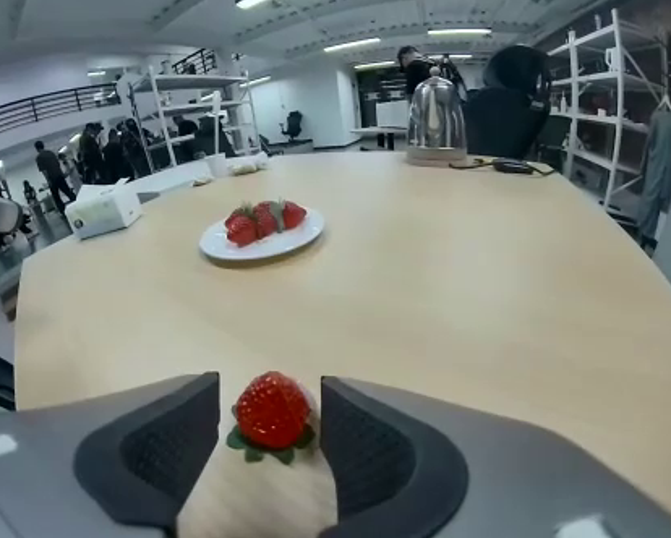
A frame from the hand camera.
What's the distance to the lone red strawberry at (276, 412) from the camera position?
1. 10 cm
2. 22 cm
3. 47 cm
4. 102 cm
1
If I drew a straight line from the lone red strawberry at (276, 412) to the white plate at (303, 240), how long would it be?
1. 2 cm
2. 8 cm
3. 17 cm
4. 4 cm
3
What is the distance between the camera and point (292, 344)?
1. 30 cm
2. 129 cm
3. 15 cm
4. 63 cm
3
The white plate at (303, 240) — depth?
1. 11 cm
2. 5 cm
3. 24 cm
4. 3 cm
3
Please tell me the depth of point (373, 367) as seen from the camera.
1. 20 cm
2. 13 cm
2
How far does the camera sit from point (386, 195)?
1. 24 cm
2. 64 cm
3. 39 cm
3
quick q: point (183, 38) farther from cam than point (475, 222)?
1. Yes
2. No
1
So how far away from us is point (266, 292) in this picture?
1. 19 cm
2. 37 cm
1
